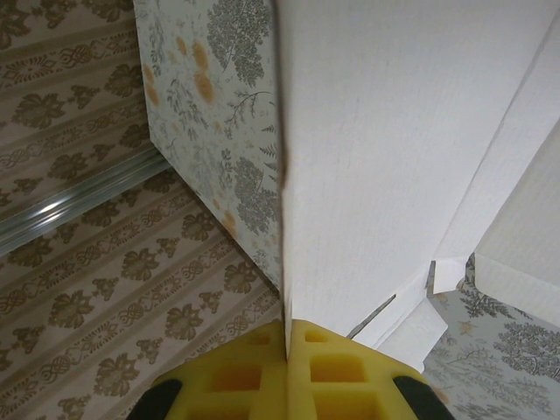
the surface at (239,73) distance from viewpoint (mm) = 365
direct distance the surface at (171,77)–the surface at (239,73) (mm) = 169
farther item, the surface at (485,193) vs the surface at (267,248) = surface at (267,248)
3D distance between the surface at (177,270) and the surface at (113,62) (mm) = 383
depth of the surface at (113,62) (mm) = 520
the surface at (174,262) distance to camera (mm) = 681
